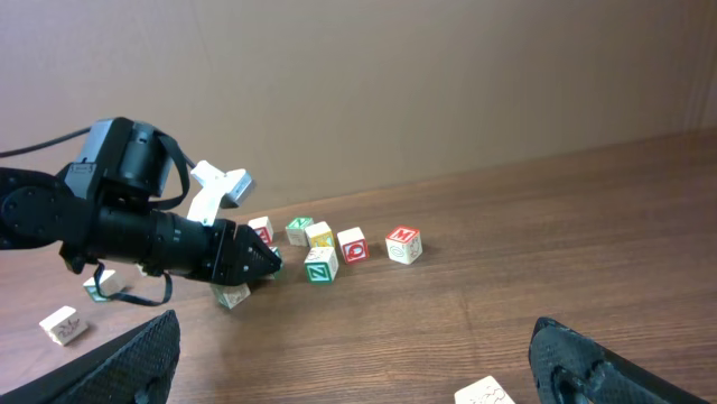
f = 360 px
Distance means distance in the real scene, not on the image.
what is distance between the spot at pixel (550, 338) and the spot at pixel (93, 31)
692 millimetres
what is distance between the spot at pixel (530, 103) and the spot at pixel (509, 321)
389 millimetres
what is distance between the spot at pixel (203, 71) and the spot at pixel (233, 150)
132 millimetres
